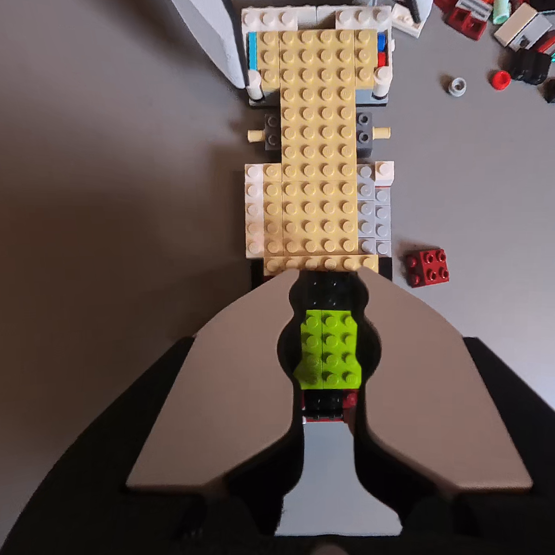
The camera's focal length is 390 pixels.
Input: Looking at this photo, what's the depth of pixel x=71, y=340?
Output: Roughly 7.9 in from the viewpoint.
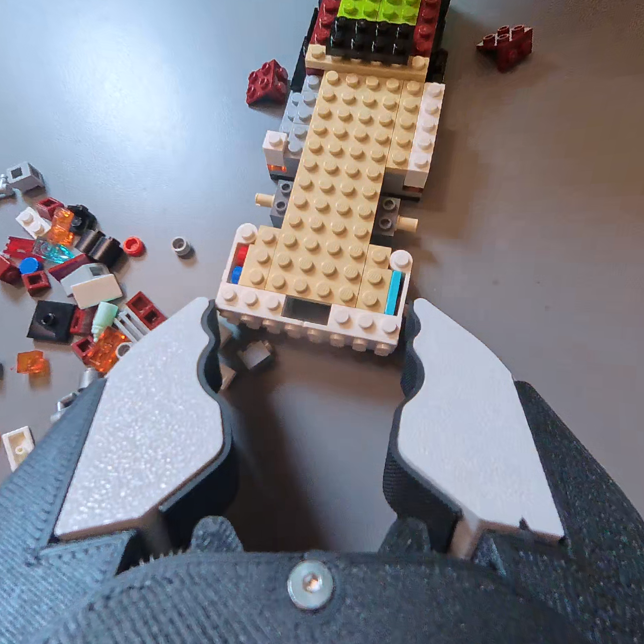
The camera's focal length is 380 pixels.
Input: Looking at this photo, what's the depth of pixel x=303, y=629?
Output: Roughly 1.8 in from the viewpoint.
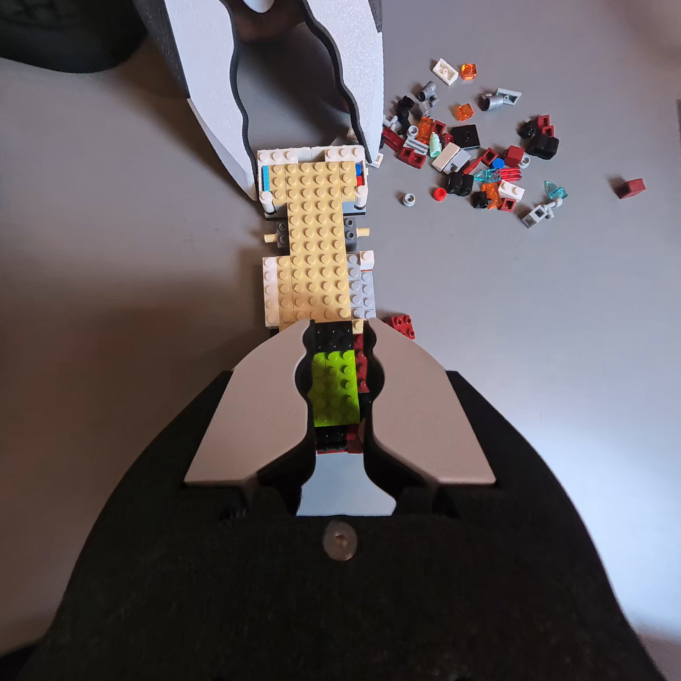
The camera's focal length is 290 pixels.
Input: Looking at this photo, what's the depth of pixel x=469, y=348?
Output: Roughly 7.1 in from the viewpoint.
